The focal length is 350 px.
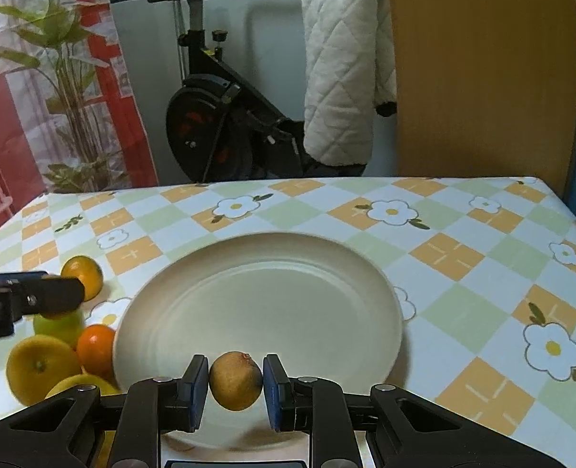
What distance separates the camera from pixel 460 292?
264 millimetres

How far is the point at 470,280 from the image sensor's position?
27.6cm

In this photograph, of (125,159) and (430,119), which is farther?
(125,159)

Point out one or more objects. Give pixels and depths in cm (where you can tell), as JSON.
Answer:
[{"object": "plant", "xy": [71, 67], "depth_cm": 84.1}, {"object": "plate", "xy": [259, 291], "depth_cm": 28.1}, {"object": "yellow fruit", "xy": [40, 367], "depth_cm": 16.6}, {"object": "green fruit", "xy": [59, 327]}, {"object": "checked flower-print tablecloth", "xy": [490, 258], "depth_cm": 29.8}, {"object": "similar brownish-yellow fruit", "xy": [236, 384], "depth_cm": 12.4}]

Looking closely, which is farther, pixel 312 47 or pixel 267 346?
pixel 312 47

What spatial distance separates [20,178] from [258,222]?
2.791 feet

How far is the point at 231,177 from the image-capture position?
135.3cm

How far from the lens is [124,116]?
3.403 feet

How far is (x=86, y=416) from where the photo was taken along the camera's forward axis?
64 mm

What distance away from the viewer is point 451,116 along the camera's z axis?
510 millimetres

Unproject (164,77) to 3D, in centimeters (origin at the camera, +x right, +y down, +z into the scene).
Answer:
(-53.4, -73.3, 145.3)

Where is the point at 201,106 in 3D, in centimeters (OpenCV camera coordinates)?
(-30.1, -47.6, 122.5)

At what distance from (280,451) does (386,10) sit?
776mm

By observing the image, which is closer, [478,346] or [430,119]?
[478,346]

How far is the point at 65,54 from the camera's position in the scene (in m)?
0.809

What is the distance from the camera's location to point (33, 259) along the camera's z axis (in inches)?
15.06

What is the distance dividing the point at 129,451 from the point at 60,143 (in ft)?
3.603

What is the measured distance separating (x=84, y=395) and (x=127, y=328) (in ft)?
0.585
